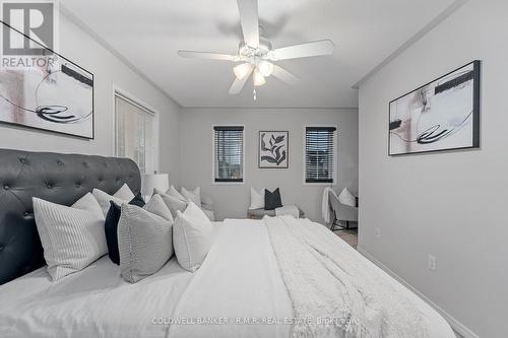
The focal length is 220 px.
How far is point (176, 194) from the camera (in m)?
2.190
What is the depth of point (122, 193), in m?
1.904
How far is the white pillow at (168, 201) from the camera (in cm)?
172.0
